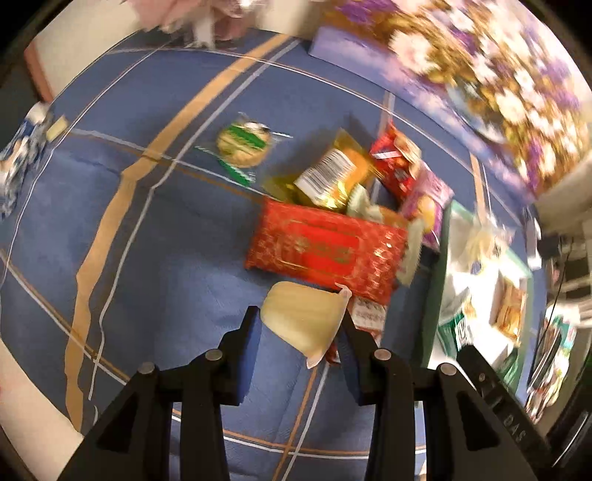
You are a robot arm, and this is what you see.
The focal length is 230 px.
<question>Estimate the distance from the camera to the pale yellow snack packet at [303, 318]. Report lengths in inches. Digits only. If something is missing from the image, reply 'skip'.</question>
<answer>4.1</answer>
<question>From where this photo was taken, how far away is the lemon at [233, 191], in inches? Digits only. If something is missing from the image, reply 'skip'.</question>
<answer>skip</answer>
<question>Estimate the real-world distance between the spot at pixel [232, 198] and the spot at pixel [430, 193]. Report lengths in inches. Digits only.</question>
<answer>8.2</answer>
